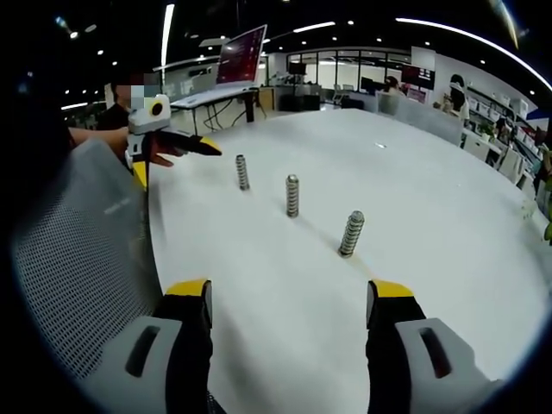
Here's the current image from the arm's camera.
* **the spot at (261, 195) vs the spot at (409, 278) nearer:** The spot at (409, 278).
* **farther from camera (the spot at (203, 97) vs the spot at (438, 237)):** The spot at (203, 97).
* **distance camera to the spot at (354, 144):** 48.1cm.
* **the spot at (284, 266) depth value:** 18.5cm.
